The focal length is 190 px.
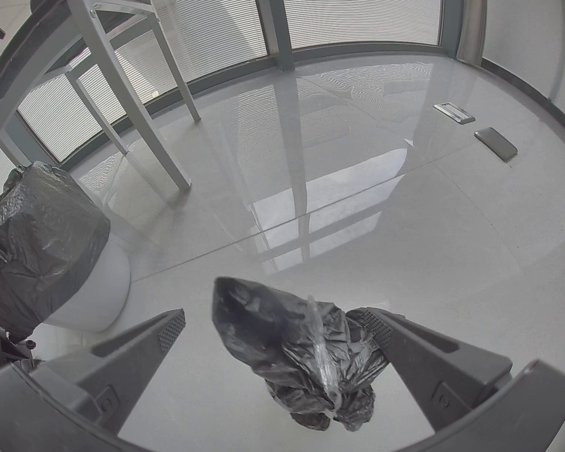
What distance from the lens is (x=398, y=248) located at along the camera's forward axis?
0.811 ft

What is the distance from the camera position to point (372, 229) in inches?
10.63

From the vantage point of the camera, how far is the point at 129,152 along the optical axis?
57.0 cm

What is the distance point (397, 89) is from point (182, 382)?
939 mm

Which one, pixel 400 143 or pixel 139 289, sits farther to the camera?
pixel 400 143

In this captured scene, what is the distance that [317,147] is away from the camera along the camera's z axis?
39.1 centimetres

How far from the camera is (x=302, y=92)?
573 mm

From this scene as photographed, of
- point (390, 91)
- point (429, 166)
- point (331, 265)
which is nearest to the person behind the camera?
point (331, 265)

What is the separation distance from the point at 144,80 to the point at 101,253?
0.947 m

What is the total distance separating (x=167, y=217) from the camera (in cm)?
34.8

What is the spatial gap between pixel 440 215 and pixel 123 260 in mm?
563

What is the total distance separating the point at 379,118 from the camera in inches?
16.91

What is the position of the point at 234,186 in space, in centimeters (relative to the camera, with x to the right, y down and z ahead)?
(-9.5, -7.8, 36.4)

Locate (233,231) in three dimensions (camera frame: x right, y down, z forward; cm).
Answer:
(-8.0, 1.0, 30.6)

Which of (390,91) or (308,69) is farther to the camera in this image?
(308,69)

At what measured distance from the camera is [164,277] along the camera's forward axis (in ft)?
0.910

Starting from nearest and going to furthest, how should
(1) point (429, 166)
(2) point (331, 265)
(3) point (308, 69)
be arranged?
(2) point (331, 265) → (1) point (429, 166) → (3) point (308, 69)

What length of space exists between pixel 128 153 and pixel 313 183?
2.341 ft

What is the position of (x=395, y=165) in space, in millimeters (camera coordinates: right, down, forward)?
(225, -116, 332)

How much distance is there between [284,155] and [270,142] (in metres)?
0.068

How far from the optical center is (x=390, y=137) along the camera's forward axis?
381 mm

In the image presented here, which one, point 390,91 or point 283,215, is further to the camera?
point 390,91

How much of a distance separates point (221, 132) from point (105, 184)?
0.453 meters
